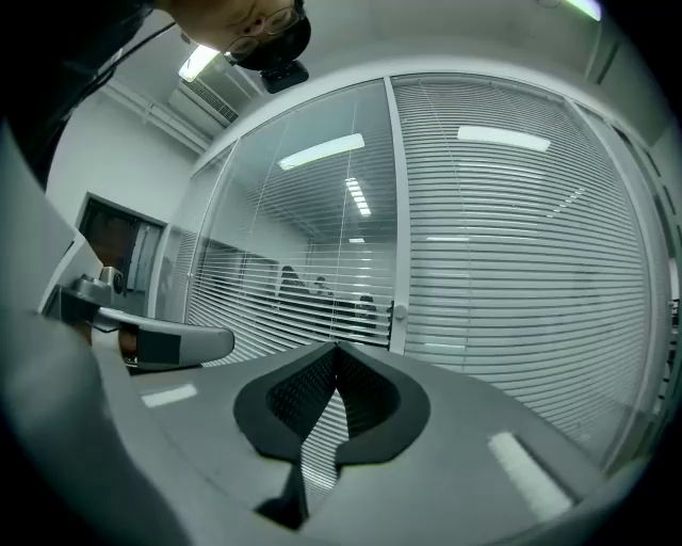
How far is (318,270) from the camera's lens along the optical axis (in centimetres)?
54.5

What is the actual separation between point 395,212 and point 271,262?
1.673 feet

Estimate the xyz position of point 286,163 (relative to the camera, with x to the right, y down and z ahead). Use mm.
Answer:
(-305, -585, 767)

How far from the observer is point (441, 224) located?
17.00 inches

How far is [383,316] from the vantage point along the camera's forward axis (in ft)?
1.438

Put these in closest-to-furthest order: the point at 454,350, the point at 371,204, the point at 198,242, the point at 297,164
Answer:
1. the point at 454,350
2. the point at 371,204
3. the point at 297,164
4. the point at 198,242

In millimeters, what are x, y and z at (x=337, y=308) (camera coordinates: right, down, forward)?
(-13, 121, 492)

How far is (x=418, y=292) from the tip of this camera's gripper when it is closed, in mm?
379

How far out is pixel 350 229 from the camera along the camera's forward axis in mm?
537

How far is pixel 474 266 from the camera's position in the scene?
0.376 metres

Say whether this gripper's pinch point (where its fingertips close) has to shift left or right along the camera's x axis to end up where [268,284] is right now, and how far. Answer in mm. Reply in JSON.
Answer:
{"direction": "left", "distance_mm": 289}

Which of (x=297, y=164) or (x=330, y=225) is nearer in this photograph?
(x=330, y=225)

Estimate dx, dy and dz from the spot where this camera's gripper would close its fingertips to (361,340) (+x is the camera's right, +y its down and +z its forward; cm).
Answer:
(6.6, 15.4, 33.8)

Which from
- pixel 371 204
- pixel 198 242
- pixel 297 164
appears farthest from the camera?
pixel 198 242

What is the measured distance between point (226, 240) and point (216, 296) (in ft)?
1.056

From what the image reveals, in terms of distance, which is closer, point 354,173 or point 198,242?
point 354,173

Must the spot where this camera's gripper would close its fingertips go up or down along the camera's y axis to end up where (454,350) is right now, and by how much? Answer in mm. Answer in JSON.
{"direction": "down", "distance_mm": 161}

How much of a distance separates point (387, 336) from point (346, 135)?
886 millimetres

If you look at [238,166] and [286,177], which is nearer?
[286,177]

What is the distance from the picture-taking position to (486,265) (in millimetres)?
364

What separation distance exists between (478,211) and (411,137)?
1.401 ft

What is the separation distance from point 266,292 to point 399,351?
0.517 meters

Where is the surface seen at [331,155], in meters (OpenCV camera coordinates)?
(-0.045, -0.536, 0.659)

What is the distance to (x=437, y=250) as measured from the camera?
0.422m

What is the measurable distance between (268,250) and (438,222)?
2.134 ft

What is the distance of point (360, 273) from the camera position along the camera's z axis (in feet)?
1.610

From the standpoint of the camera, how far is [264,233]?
686mm
